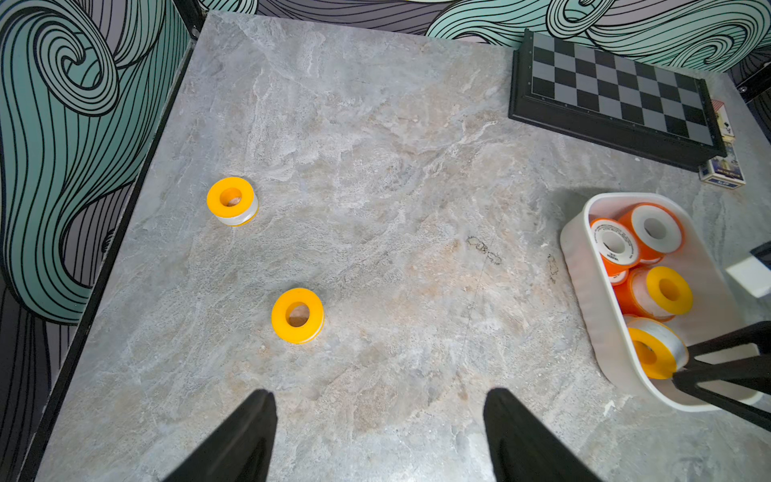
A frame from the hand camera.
Do you know how wide the yellow sealing tape spool at column 298, row 297 is? Tell me briefly.
=> roughly 6.1 cm
Need depth of the yellow sealing tape spool at column 298, row 297 from the camera. Tell me briefly.
=> About 33.1 cm from the camera.
